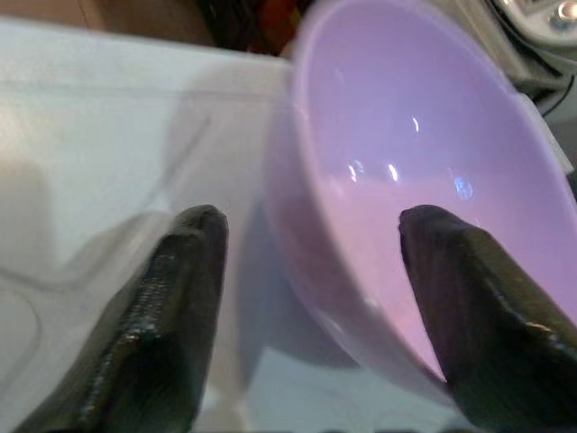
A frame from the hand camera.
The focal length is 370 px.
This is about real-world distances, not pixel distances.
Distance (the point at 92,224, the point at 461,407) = 0.103 metres.
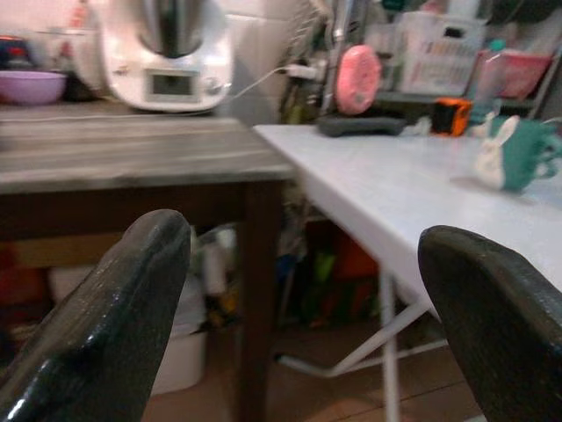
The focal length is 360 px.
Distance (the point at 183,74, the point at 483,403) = 0.862 metres.
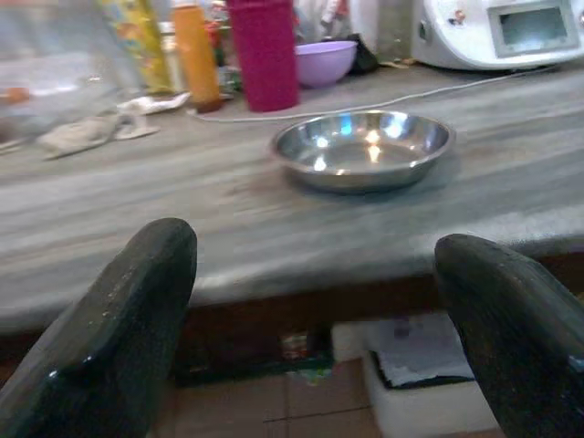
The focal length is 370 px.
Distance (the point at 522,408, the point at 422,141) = 0.294 metres.
